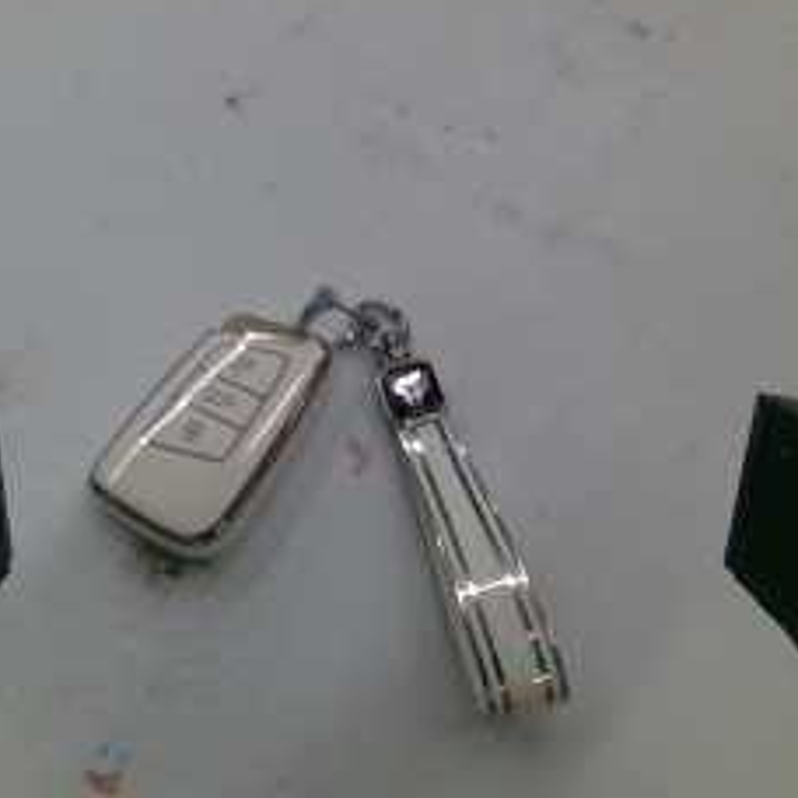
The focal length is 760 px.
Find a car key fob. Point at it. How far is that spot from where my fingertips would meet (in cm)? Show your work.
Where the fingertips would meet: pixel (355, 428), depth ≈ 11.4 cm
Car key fob: pixel (180, 477), depth ≈ 18.7 cm
Forward = object depth - fingertip depth = 18.7 - 11.4 = 7.3 cm
Right of the fingertips ≈ -3.7 cm
Down from the fingertips ≈ 1.7 cm
Distance = √(forward² + right² + down²) = √(7.3² + (-3.7)² + 1.7²) = 8.4 cm
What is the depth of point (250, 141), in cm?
25.7
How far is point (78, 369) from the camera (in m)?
0.222
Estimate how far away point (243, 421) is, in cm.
19.3
